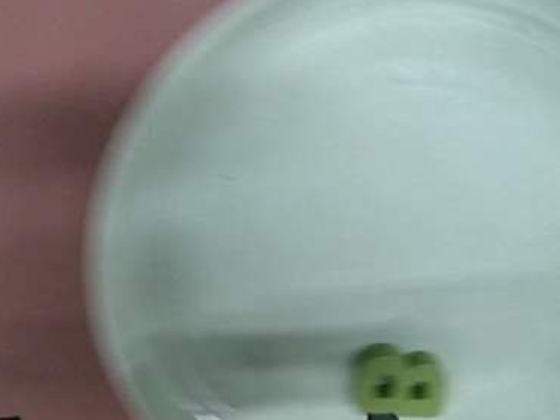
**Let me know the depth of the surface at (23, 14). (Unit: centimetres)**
~17.6 cm.

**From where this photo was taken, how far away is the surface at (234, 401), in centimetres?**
~20.5 cm.

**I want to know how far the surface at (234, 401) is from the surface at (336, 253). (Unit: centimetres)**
~6.4 cm.

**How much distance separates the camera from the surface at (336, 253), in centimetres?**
~19.4 cm.

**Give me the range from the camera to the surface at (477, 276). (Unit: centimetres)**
~19.6 cm.

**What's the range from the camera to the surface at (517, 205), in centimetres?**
~19.0 cm.

